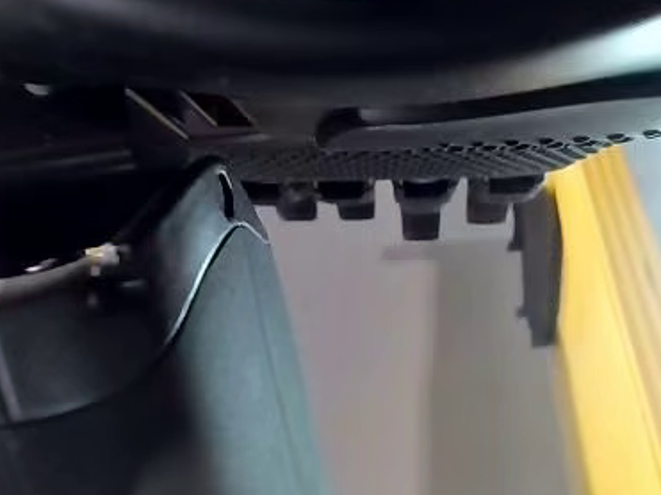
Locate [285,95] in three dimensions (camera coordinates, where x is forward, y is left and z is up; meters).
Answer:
(0.059, 0.005, 0.016)

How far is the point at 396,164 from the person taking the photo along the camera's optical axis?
85mm

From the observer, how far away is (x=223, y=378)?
0.199 feet

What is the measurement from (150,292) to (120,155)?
19 millimetres

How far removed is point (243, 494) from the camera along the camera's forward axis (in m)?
0.06

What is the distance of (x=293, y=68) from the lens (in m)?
0.06

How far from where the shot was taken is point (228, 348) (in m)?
0.06

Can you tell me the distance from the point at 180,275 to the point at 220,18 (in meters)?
0.03

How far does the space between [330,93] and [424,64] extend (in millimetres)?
11

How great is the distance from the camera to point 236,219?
0.07m

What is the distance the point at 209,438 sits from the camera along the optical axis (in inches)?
2.26

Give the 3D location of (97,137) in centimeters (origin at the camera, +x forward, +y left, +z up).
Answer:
(6.1, 2.6, 1.2)

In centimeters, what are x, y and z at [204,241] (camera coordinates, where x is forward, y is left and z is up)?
(6.2, 1.5, 0.1)

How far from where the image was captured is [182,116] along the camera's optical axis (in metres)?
0.07

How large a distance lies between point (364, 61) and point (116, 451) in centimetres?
4.6

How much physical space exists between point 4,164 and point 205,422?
3.7 centimetres

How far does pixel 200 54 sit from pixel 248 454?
0.150 feet

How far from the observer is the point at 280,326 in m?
0.09
